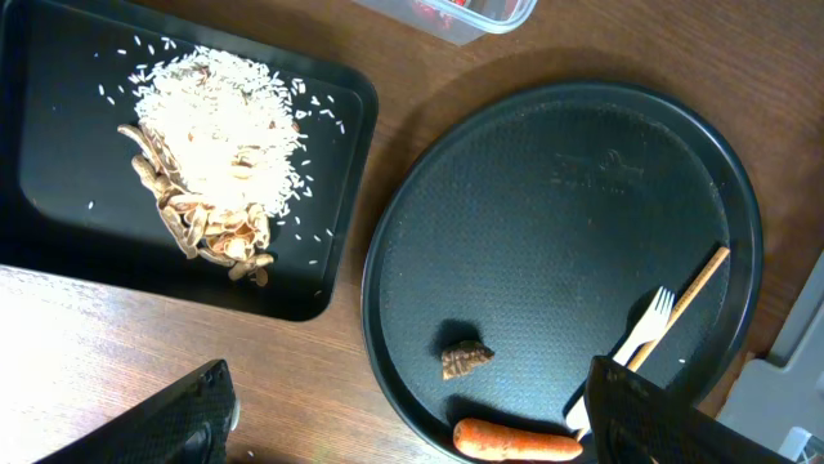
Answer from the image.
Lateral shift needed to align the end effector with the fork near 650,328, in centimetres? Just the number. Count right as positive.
22.6
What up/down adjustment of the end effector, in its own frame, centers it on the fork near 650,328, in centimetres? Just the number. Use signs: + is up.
-18.2
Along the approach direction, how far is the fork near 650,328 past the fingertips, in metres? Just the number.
0.244
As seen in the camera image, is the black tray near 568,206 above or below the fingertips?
above
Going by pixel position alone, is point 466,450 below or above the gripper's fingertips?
below
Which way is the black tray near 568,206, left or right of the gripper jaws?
right
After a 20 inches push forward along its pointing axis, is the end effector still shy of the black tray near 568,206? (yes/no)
no
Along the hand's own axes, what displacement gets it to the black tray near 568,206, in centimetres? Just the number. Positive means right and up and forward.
[13.5, -6.7, 26.5]
